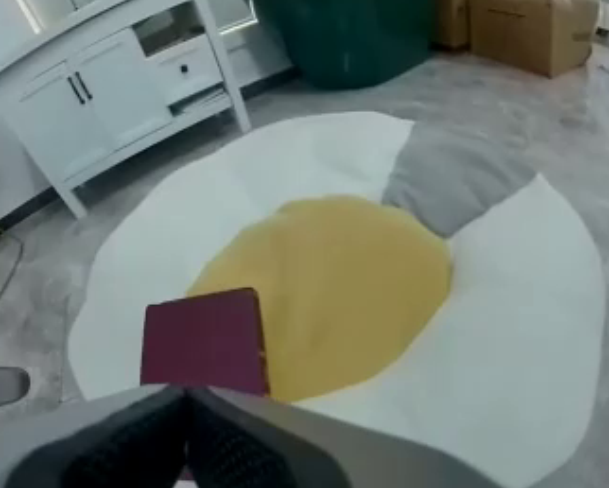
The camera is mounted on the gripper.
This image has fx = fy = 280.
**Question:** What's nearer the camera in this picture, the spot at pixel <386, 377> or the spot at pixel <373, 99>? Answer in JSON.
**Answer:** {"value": "spot at pixel <386, 377>"}

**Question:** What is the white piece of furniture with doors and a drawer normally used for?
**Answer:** Storing things

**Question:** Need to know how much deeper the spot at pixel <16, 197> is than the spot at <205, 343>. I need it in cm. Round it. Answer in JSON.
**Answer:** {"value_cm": 78}

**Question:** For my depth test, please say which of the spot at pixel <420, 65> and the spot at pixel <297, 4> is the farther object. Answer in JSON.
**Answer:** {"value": "spot at pixel <420, 65>"}

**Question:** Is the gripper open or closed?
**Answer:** Nearly closed, gripping a dark red object

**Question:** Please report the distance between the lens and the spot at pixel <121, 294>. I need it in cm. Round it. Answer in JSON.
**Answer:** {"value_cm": 42}

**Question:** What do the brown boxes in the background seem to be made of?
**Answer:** They seem to be made of cardboard.

